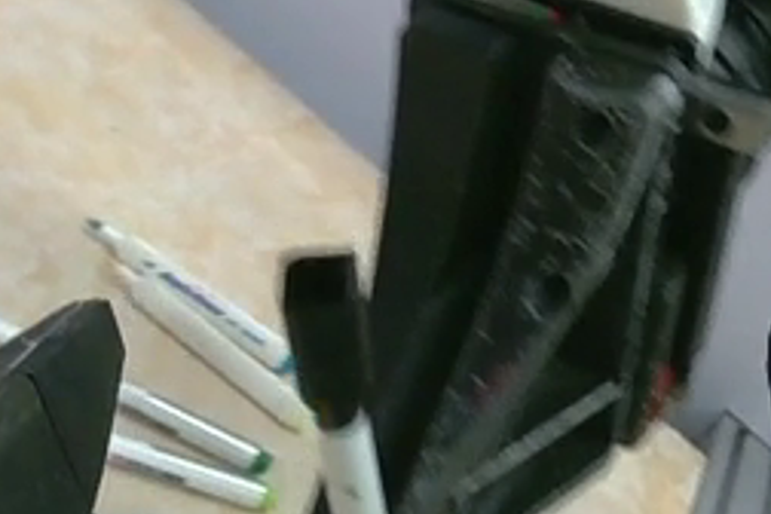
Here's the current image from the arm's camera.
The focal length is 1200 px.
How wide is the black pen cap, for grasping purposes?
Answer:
12 millimetres
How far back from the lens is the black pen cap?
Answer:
184 millimetres
